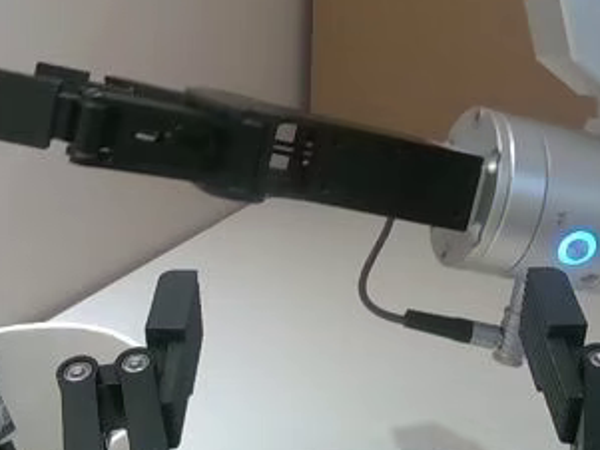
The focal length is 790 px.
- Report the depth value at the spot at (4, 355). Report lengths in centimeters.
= 29.5
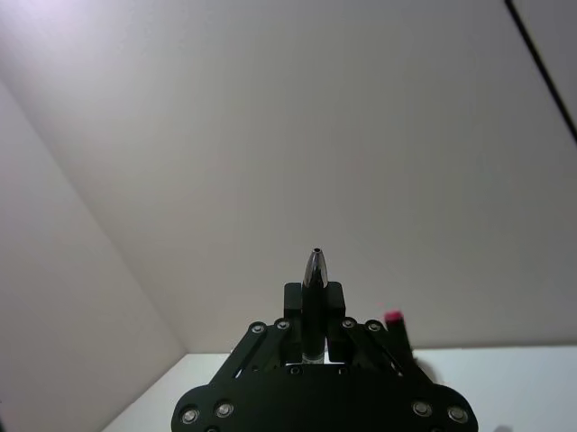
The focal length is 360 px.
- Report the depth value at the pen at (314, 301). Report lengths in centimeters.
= 15.1
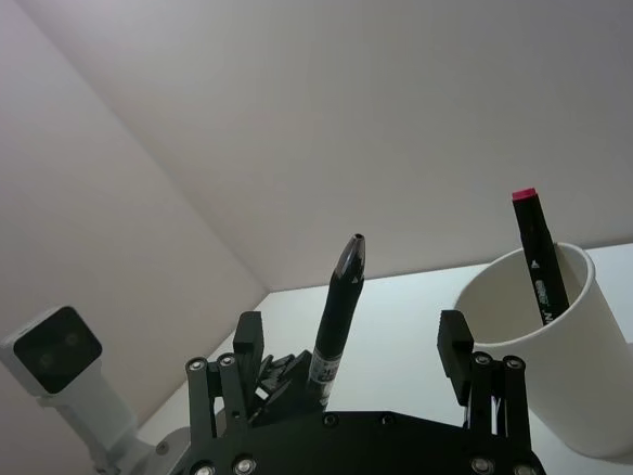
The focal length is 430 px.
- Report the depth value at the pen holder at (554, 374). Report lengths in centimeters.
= 22.4
